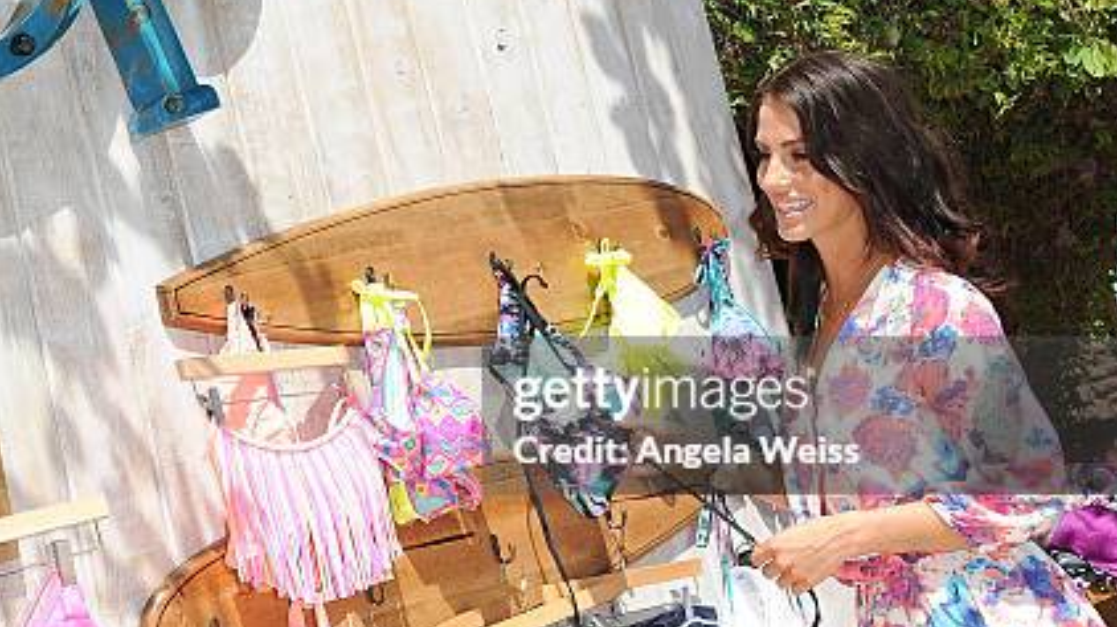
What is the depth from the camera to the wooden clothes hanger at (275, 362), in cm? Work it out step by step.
Edges: (177, 371), (350, 353)
Real span across the view: about 22.7 cm
Span in the image = sqrt((350 - 177)^2 + (371 - 353)^2) = 174 px
Focal length: about 1890 px
Depth = focal length * real span / span in the image = 1890 * 22.7 / 174 = 246.6 cm
